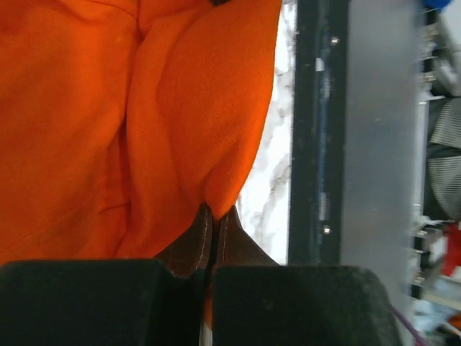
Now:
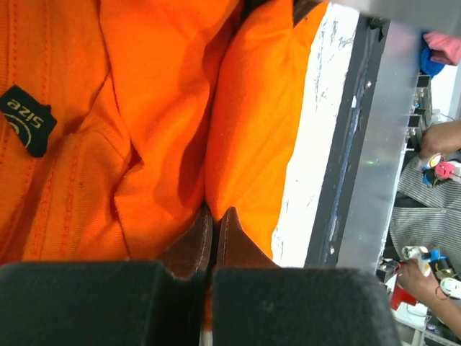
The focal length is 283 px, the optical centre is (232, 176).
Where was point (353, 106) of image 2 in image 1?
[319, 69]
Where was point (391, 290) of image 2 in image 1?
[441, 254]
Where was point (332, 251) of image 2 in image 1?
[327, 231]
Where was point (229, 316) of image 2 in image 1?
on the gripper
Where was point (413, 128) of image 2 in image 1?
[429, 73]
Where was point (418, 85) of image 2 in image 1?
[427, 23]
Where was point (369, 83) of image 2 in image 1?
[335, 40]
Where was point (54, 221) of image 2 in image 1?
out of view
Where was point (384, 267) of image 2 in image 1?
[423, 233]
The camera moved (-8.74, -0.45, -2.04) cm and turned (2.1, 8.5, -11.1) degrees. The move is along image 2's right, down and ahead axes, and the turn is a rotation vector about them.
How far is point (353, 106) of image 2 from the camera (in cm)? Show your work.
Same point in image 1: (319, 69)
Lens distortion: small
Without the rotation = (319, 69) rotated by (-2.1, -8.5, 11.1) degrees = (291, 98)
Parallax in x = 291 − 353 = -62 px
Pixels from centre = 291 − 232 = 59 px
Depth = (focal length × move right − pixels from centre × move ahead) / parallax = (283 × (-8.74) − 59 × (-2.04)) / (-62) = (-2473.42 − (-120.36)) / (-62) = -2353.06 / (-62) = 38.0 cm
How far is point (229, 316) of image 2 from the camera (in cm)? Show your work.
Same point in image 1: it moves with the camera, so can't triangulate
Depth by eye ≈ 3.0 cm
